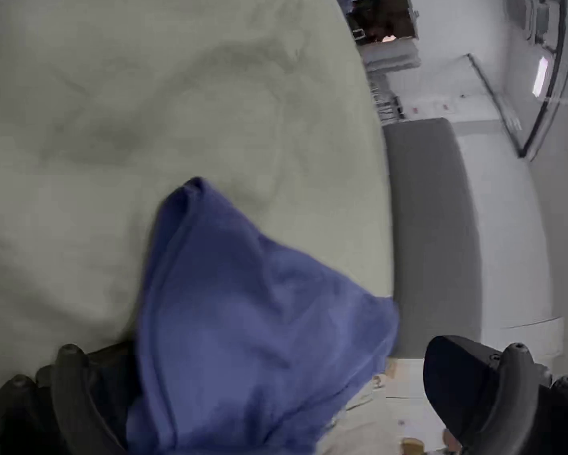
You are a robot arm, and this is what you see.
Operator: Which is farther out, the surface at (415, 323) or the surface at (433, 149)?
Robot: I think the surface at (433, 149).
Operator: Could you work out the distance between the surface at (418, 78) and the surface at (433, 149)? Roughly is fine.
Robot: I'd say 7329mm.
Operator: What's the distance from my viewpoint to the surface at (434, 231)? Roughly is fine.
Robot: Estimated at 1027mm.
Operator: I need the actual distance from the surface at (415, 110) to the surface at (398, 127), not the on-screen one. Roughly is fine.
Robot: Looks like 7264mm.
